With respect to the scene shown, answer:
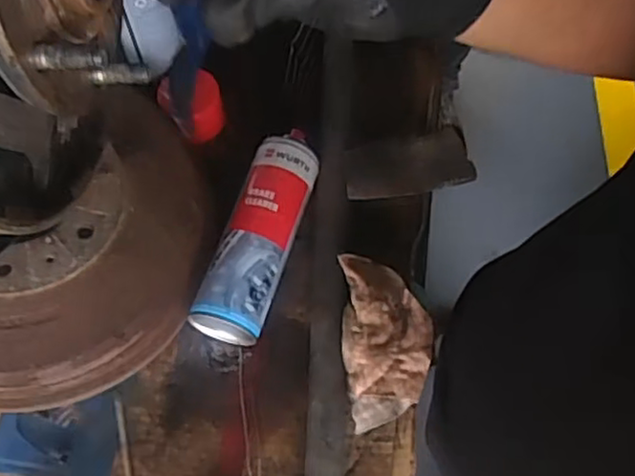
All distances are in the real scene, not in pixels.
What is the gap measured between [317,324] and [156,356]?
153 mm

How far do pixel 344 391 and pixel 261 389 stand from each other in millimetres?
81

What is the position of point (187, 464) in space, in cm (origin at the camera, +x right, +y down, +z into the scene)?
(-11.4, 19.9, 58.1)

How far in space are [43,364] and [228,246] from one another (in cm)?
18.2

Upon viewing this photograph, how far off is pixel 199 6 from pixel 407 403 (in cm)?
37.7

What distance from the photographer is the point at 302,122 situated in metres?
0.756

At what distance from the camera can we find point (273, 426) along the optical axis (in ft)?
1.955

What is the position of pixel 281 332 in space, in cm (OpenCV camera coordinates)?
(-3.4, 9.0, 63.1)

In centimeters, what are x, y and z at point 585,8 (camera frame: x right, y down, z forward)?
(13.9, -11.9, 34.4)

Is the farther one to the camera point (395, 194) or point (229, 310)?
point (395, 194)

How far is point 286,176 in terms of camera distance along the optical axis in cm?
62.8

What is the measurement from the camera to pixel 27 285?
54.4cm

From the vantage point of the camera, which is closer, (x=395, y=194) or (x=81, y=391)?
(x=81, y=391)

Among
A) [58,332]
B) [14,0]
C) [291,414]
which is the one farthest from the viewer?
[291,414]

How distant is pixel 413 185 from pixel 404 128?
0.440 ft

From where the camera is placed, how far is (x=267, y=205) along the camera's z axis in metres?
0.616

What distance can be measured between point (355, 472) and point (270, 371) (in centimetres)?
11.9

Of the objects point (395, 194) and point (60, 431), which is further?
point (395, 194)

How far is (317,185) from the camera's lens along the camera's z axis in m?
0.661

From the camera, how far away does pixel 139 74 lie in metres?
0.377

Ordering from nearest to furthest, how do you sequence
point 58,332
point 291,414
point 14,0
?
1. point 14,0
2. point 58,332
3. point 291,414

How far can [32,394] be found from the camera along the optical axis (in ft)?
1.820

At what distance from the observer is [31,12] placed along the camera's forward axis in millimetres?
300
